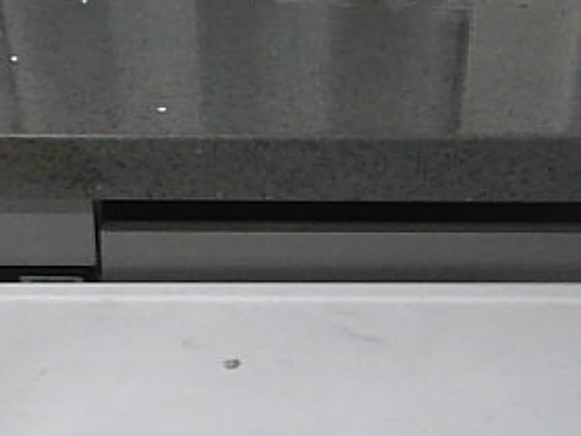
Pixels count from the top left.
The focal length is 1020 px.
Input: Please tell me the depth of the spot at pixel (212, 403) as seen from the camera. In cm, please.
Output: 50.0
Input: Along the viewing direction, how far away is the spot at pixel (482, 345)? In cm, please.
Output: 55.5
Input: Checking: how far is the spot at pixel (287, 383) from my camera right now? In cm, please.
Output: 51.9
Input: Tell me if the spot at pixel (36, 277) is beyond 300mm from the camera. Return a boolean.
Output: True
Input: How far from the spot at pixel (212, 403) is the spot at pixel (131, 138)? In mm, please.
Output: 162
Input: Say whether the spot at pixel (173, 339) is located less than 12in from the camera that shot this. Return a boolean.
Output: False
